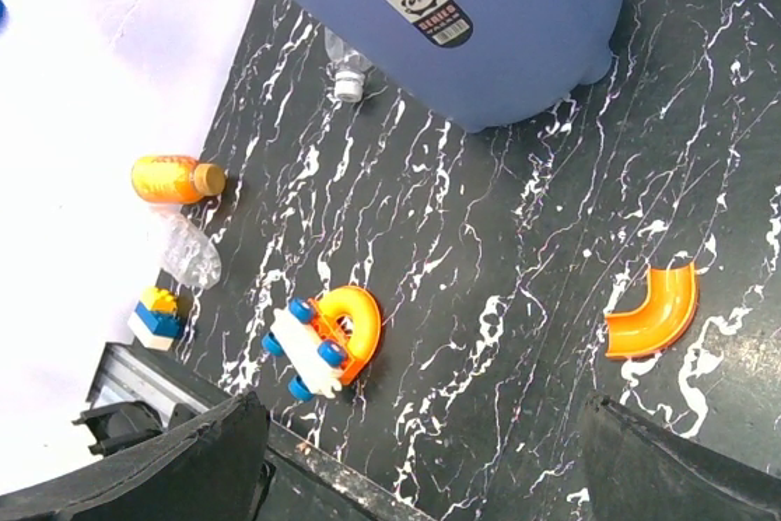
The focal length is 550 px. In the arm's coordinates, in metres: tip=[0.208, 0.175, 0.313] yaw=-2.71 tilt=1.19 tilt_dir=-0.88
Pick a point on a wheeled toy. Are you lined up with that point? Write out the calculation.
Wheeled toy: at (324, 338)
Where the gripper would land if lowered vertically: (653, 445)
Error right in the picture ≈ -0.299 m
Error up in the picture ≈ 0.113 m
Picture right, in the arm's axes = (cos(yaw), sin(yaw)) = (cos(-2.71), sin(-2.71)) = (-0.908, -0.418)
Picture up, in the arm's axes = (-sin(yaw), cos(yaw)) = (0.418, -0.908)
Move = error right × picture right + error up × picture up = -0.299 × (-0.908, -0.418) + 0.113 × (0.418, -0.908) = (0.319, 0.022) m
New position = tip + move = (0.208, 0.175) + (0.319, 0.022) = (0.527, 0.197) m
Distance to move = √(0.319² + 0.022²) = 0.320 m
Lined up (within 0.02 m)? 0.320 ≥ 0.02, so no
